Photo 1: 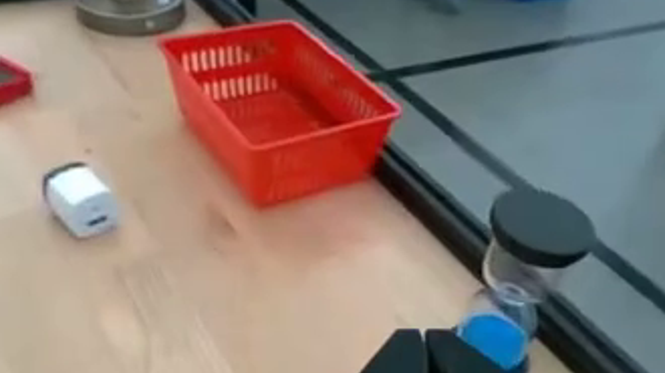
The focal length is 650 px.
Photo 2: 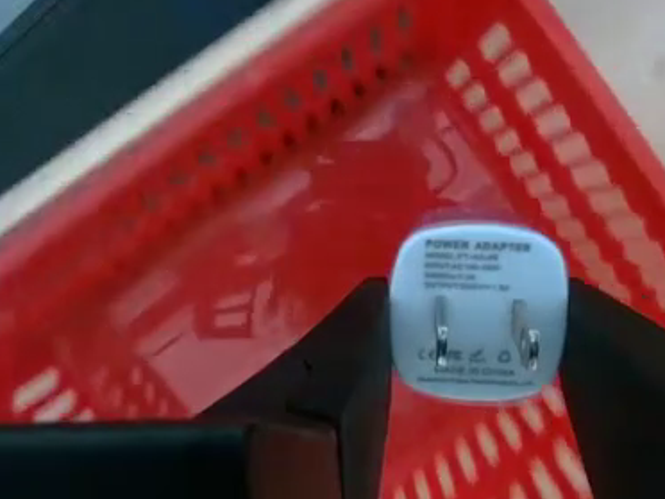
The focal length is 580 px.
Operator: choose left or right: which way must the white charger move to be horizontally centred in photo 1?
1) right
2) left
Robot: 1) right
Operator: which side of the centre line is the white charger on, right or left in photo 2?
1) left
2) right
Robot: 2) right
